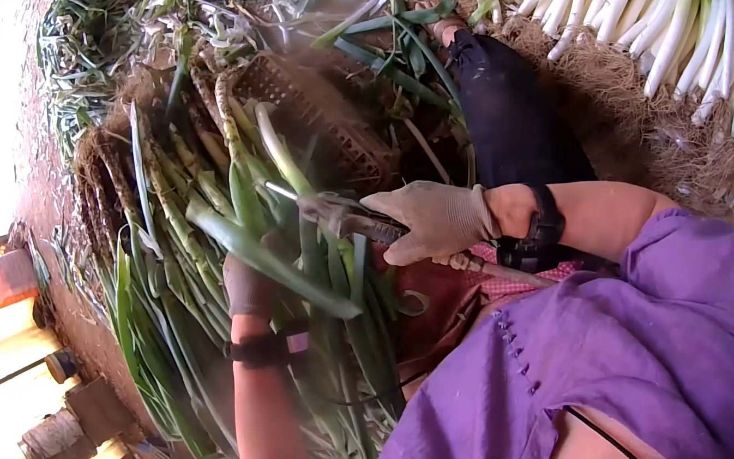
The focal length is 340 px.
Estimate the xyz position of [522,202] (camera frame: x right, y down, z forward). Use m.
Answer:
(0.144, -0.026, 0.286)

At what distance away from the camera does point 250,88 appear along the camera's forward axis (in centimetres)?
69.0

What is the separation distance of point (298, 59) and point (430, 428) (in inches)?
37.68

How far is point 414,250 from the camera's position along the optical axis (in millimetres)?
316

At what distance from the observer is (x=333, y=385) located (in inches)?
15.85

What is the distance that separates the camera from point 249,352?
0.334 m

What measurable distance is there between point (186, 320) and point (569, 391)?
0.606m

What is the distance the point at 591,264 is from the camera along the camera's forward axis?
37.2 cm

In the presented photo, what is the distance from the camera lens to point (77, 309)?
181.5 centimetres

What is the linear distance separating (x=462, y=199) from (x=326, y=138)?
0.417m

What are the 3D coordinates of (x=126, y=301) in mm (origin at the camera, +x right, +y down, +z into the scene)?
(-470, 139, 525)

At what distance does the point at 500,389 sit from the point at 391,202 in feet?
0.671

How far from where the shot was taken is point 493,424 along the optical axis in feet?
0.661

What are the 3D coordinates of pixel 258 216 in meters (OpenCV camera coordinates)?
(-0.153, -0.019, 0.458)

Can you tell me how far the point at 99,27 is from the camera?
1136 mm

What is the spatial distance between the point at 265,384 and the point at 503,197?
30.8 cm

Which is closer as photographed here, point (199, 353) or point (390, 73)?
point (199, 353)

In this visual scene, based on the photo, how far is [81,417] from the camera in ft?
5.091

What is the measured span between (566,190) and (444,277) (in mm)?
224
